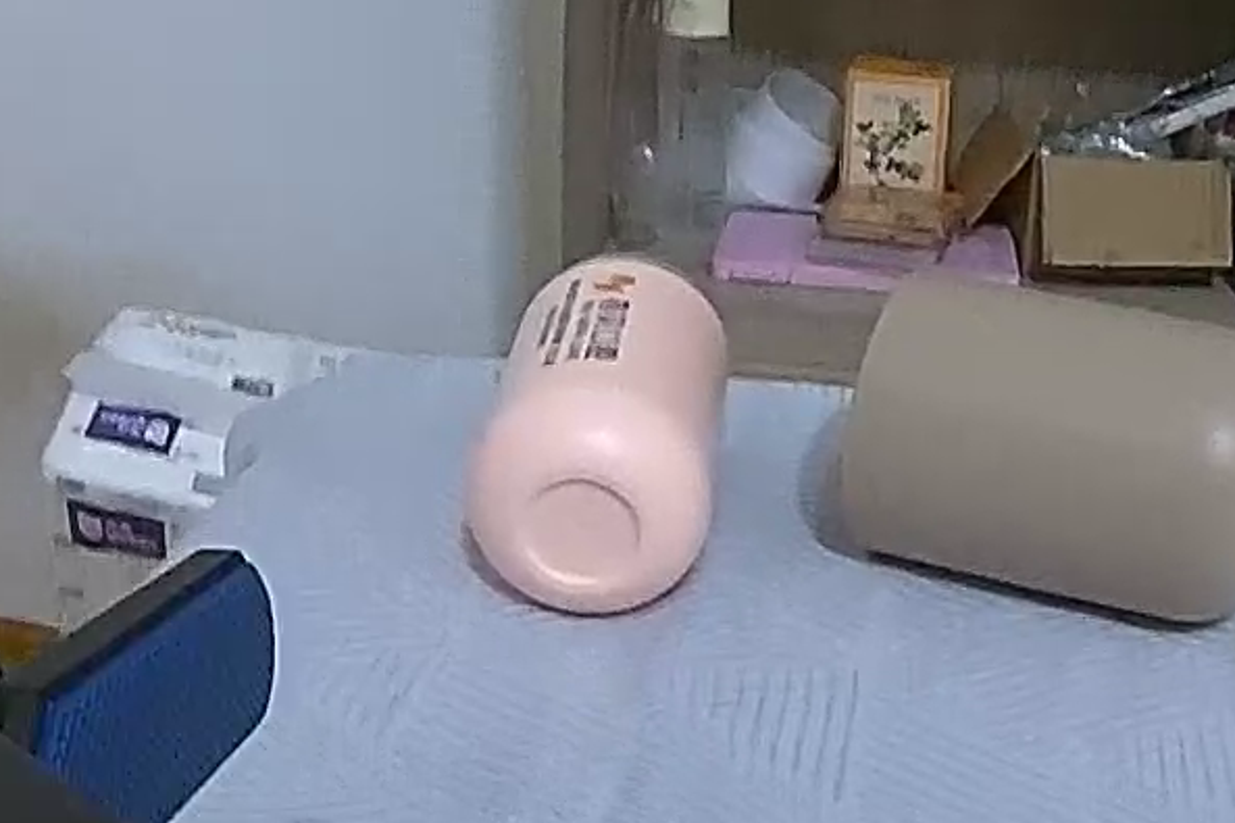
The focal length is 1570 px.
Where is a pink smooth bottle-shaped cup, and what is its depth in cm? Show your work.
Pixel: (600, 459)
Opposite edges: (483, 425), (718, 447)
Size in pixels = √((718 - 483)² + (447 - 425)²) = 236 px
Actual size ≈ 5.7 cm
Depth = focal length · actual size / size in pixels = 1570 · 5.7 / 236 = 37.9 cm
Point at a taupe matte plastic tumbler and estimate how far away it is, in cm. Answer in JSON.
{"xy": [1059, 449], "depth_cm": 37.4}
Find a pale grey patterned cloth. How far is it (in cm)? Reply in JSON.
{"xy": [736, 792], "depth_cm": 31.1}
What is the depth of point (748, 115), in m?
0.98
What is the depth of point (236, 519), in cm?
41.1
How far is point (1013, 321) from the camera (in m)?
0.39
